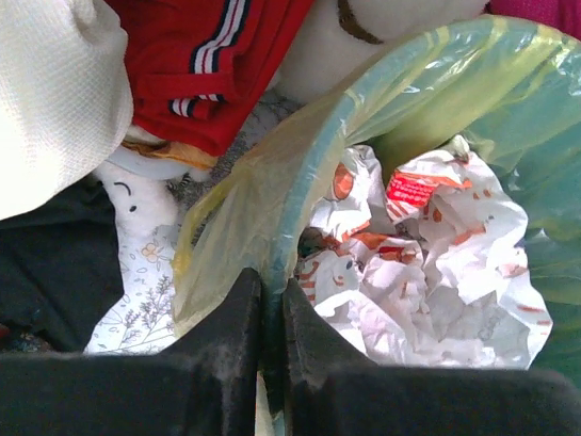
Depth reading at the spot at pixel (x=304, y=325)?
0.095 m
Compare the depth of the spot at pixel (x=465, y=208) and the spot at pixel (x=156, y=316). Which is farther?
the spot at pixel (x=156, y=316)
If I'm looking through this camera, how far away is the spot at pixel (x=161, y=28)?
0.276 m
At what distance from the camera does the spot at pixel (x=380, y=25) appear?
0.355 m
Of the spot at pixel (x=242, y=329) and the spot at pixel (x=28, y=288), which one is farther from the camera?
the spot at pixel (x=28, y=288)
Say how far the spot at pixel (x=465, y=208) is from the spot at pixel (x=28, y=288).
0.288 m
